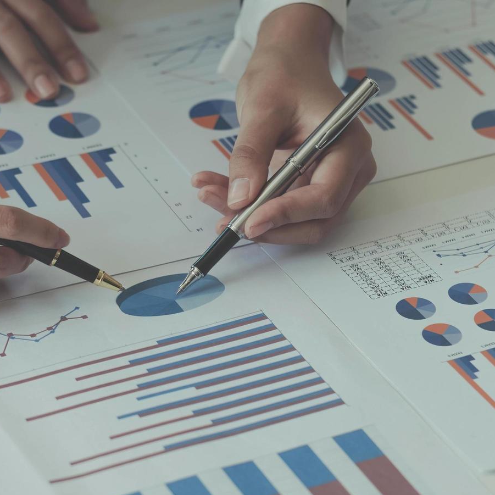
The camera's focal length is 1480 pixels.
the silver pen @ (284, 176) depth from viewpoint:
67.6 cm
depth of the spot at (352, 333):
63.5 cm
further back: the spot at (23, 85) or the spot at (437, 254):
The spot at (23, 85)
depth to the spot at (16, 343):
62.9 cm
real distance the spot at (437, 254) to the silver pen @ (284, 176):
7.9 cm
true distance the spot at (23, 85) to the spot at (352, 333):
26.3 cm
